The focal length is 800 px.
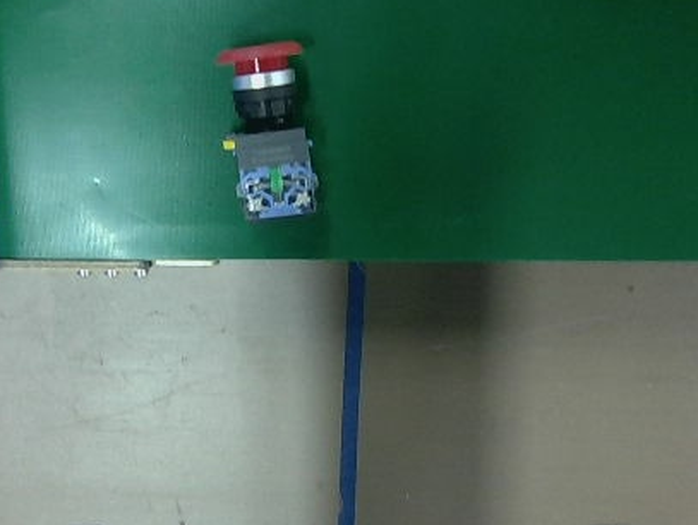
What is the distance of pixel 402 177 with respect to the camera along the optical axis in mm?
387

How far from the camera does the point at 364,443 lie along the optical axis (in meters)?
0.489

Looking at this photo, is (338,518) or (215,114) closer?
(215,114)

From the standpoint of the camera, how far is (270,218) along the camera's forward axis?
386 millimetres

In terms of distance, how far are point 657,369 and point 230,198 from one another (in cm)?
28.2

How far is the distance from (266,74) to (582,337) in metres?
0.250

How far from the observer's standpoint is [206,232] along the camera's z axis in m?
0.385

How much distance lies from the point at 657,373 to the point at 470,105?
0.721 ft

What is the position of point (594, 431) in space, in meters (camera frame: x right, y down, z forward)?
(0.149, 0.103, 0.498)

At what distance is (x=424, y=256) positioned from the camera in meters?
0.395

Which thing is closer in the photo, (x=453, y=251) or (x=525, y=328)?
(x=453, y=251)

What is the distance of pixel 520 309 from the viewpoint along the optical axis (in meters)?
0.479

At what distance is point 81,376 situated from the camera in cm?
46.8

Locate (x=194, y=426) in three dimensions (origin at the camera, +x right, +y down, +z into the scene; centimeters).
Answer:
(-9.4, 10.0, 47.9)

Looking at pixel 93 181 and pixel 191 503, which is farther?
pixel 191 503

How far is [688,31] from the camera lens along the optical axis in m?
0.382

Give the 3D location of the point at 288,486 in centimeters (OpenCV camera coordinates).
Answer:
(-3.7, 13.9, 49.1)

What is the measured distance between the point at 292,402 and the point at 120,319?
4.49 inches

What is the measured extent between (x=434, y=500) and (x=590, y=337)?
138 millimetres

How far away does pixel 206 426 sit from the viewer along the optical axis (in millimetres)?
480

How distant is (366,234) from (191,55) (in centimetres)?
11.9
